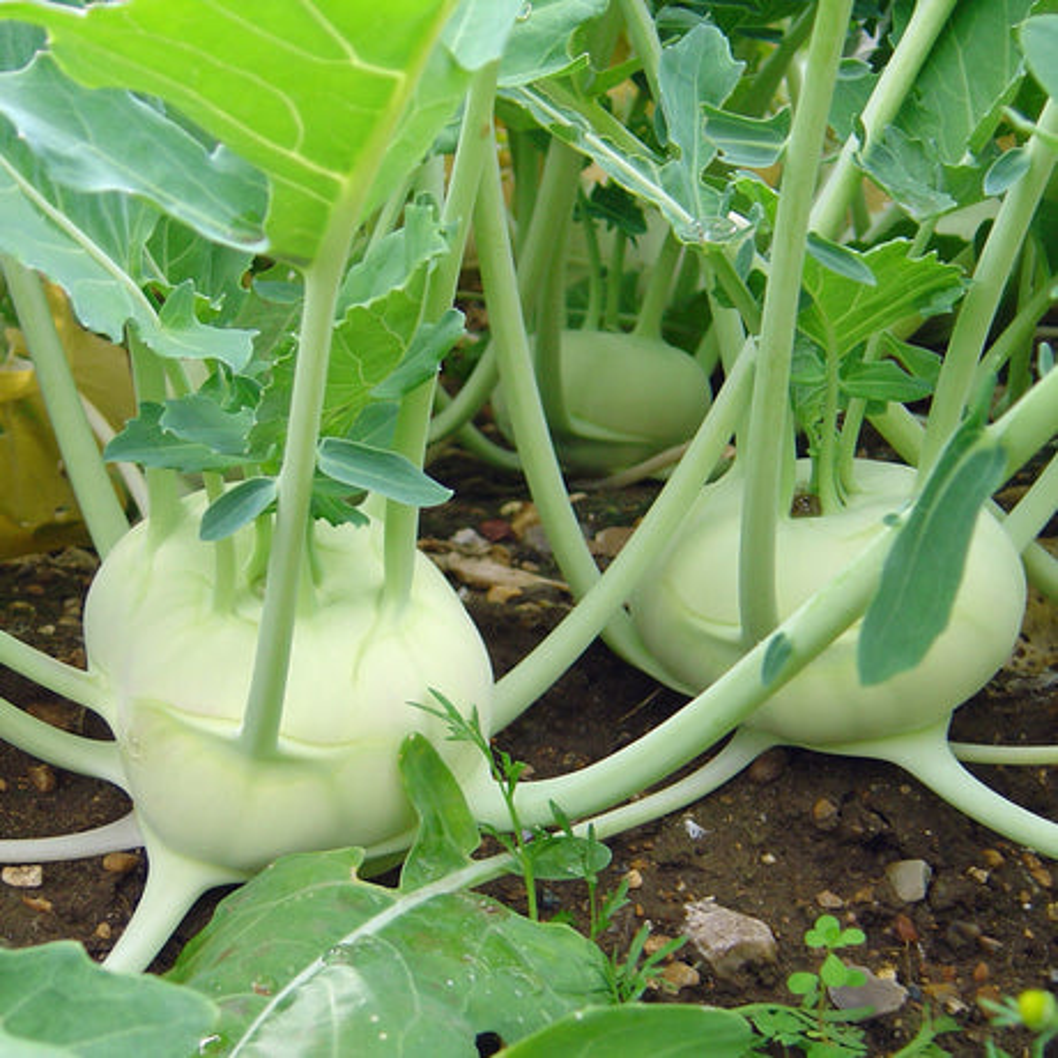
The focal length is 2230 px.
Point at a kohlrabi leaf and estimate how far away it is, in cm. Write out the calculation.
Pixel: (928, 557)
Edges: (870, 684), (980, 431)
Size in the image = sqrt((980 - 870)^2 + (684 - 431)^2) = 276 px
Actual size ≈ 5.1 cm
Depth = focal length * actual size / size in the image = 2230 * 5.1 / 276 = 41.2 cm
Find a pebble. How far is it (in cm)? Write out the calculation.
Pixel: (727, 937)
Edges: (684, 911), (773, 960)
Size in the image = sqrt((773 - 684)^2 + (960 - 911)^2) = 102 px
Actual size ≈ 2.5 cm
Depth = focal length * actual size / size in the image = 2230 * 2.5 / 102 = 54.7 cm
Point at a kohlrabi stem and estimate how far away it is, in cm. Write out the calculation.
Pixel: (433, 311)
Edges: (387, 610), (484, 67)
Size in the image = sqrt((484 - 387)^2 + (610 - 67)^2) = 552 px
Actual size ≈ 13.1 cm
Depth = focal length * actual size / size in the image = 2230 * 13.1 / 552 = 52.9 cm
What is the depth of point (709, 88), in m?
0.556
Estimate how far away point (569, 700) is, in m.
0.658
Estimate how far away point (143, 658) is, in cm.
54.4
